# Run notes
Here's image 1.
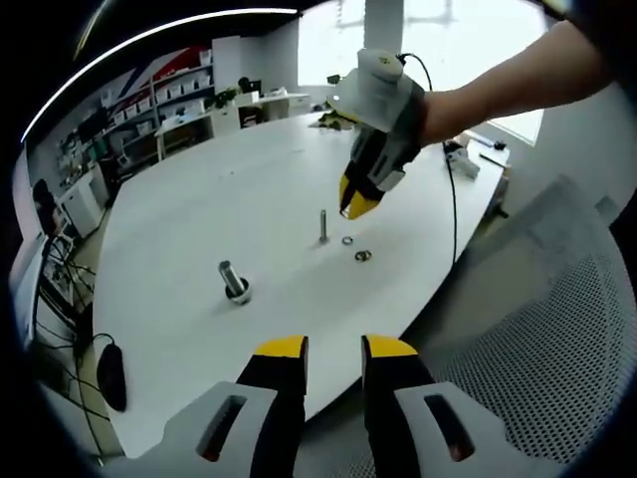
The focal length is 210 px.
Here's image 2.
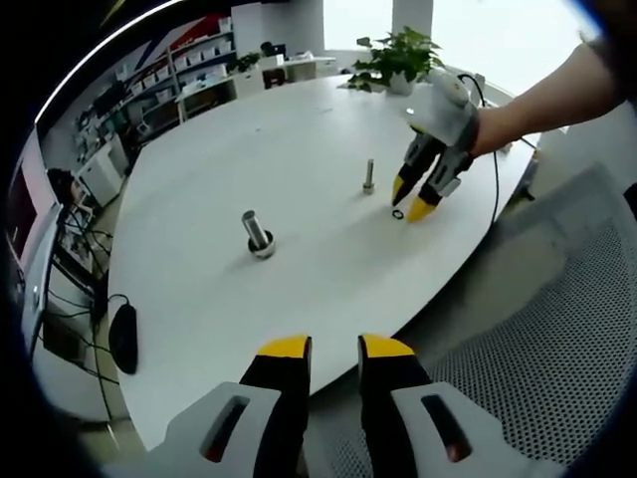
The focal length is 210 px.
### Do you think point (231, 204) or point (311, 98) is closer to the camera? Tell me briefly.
Point (231, 204) is nearer.

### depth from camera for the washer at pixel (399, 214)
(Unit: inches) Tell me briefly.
I'd estimate 12.2 in.

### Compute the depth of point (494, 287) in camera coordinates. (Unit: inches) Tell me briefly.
8.9 in.

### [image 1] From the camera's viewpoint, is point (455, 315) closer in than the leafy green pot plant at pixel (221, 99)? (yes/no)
yes

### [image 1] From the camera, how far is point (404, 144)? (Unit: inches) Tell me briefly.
Estimated at 7.4 in.

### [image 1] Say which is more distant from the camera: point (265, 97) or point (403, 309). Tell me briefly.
Point (265, 97), I'd say.

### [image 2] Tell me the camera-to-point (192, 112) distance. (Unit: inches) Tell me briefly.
124.0 in from the camera.

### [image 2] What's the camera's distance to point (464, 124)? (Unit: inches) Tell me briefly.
About 6.5 in from the camera.

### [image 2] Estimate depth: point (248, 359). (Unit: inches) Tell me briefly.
7.6 in.

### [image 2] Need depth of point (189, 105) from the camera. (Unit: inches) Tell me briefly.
The camera is 118.2 in from point (189, 105).

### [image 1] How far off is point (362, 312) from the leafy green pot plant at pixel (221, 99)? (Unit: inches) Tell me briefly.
Around 138.4 in.

